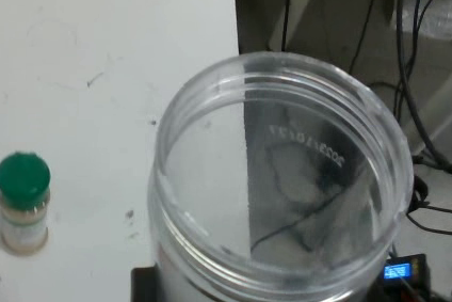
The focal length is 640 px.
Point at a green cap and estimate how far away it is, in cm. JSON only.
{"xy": [22, 174], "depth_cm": 43.4}
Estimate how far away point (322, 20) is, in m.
1.450
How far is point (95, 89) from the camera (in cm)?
60.1
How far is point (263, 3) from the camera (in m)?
1.449
